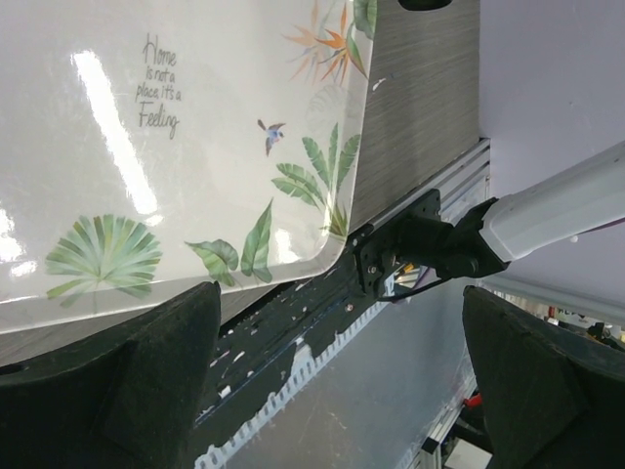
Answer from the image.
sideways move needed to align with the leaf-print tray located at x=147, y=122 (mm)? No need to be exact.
left: 129mm

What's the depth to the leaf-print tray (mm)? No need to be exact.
~277mm

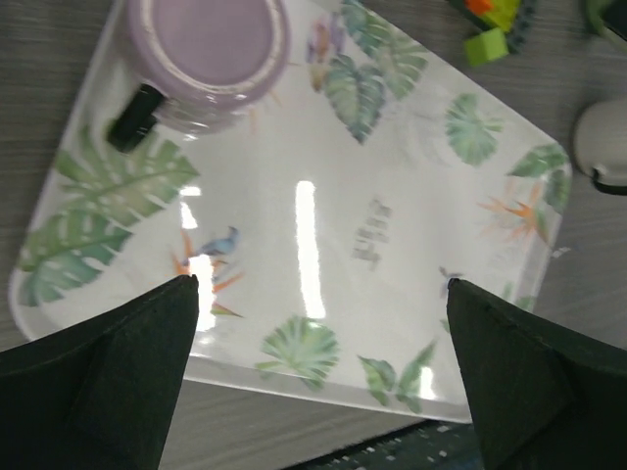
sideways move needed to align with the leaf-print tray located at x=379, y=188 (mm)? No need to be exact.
right: 46mm

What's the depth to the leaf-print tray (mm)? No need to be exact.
~364mm

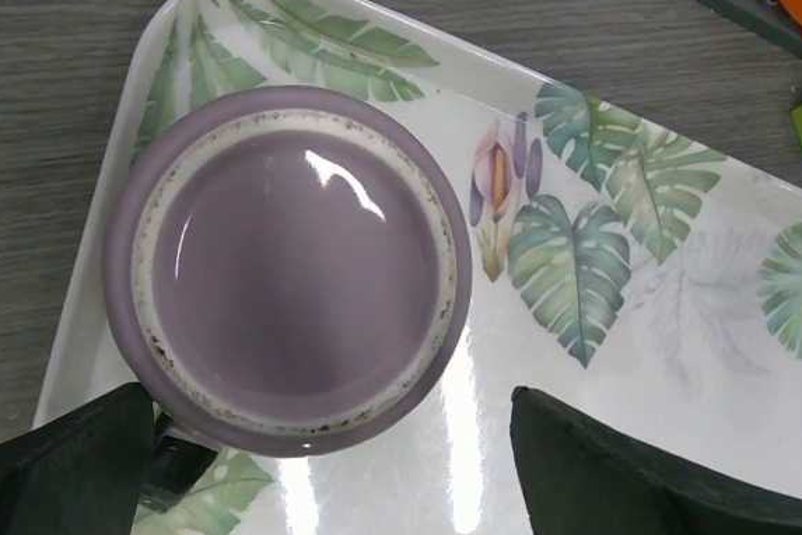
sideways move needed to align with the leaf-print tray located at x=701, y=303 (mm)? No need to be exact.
right: 158mm

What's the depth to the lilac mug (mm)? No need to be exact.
~129mm

